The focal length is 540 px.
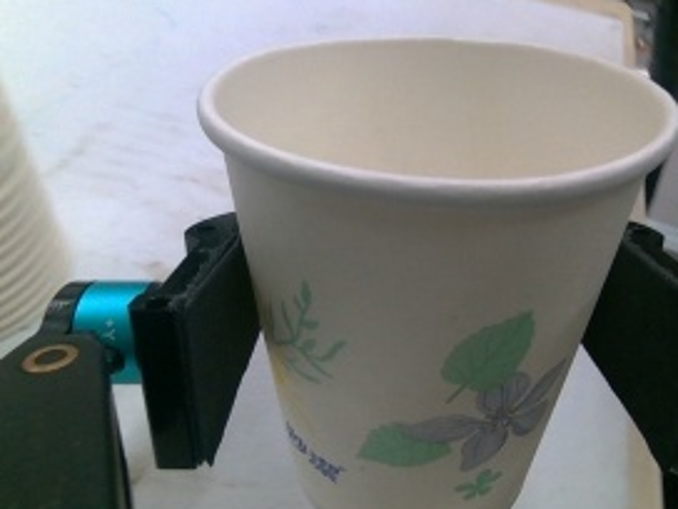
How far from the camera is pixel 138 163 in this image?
265 millimetres

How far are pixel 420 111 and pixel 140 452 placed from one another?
0.430 ft

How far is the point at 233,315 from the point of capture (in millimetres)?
85

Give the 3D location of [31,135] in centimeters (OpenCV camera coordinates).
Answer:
(-15.3, -5.9, 27.6)

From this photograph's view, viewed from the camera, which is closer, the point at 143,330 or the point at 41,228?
the point at 143,330

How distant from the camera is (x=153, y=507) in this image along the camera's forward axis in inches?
6.17

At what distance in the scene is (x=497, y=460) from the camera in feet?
0.281

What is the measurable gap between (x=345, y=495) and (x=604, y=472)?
0.390 feet

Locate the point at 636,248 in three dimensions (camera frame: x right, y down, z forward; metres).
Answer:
(0.047, -0.001, 0.082)

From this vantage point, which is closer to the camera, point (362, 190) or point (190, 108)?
point (362, 190)

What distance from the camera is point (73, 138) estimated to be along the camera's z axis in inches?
10.85

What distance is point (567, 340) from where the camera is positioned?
0.077 m

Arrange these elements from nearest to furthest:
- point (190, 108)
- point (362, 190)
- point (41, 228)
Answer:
point (362, 190) → point (41, 228) → point (190, 108)

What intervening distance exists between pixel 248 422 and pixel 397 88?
0.118 meters

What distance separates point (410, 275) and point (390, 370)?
0.016m

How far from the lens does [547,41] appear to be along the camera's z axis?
1.337 ft

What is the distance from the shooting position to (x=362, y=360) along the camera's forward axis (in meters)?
0.072

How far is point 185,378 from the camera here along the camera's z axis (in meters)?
0.073

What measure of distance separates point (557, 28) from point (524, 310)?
0.434m

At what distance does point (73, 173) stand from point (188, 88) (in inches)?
3.59

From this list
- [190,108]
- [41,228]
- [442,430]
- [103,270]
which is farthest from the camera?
[190,108]

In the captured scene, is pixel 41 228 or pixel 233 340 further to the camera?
pixel 41 228

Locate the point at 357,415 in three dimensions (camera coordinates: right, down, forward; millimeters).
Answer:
(3, 23, 79)
